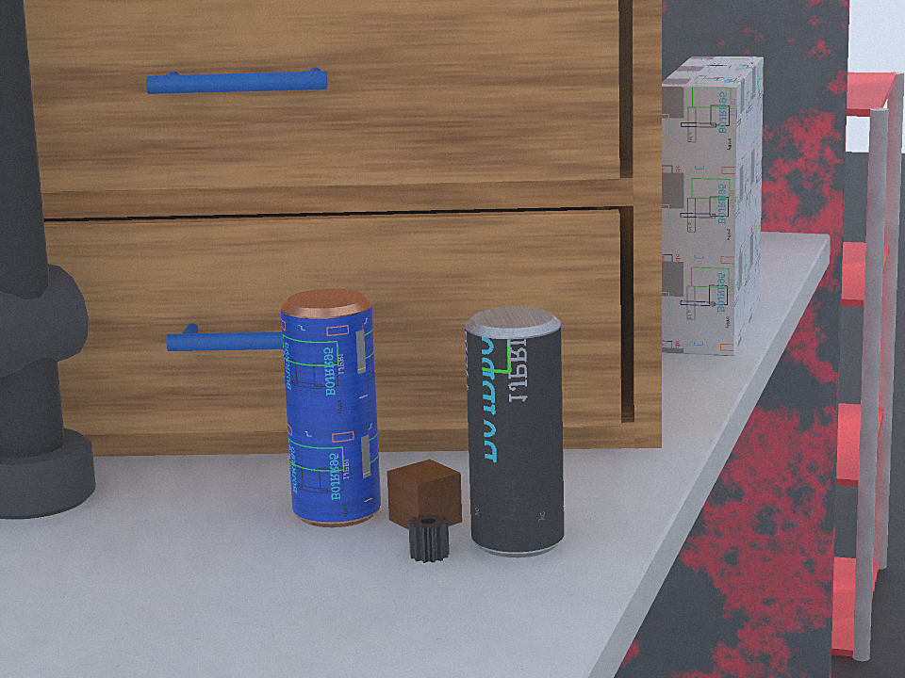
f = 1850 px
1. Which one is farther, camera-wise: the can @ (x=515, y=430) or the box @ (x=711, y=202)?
The box is further away.
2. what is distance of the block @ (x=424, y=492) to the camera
The block @ (x=424, y=492) sits about 1.07 m away.
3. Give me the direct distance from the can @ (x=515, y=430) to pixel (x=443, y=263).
roughly 0.19 m
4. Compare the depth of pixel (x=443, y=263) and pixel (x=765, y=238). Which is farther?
Pixel (x=765, y=238).
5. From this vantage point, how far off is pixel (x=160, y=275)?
1.18 m, roughly.
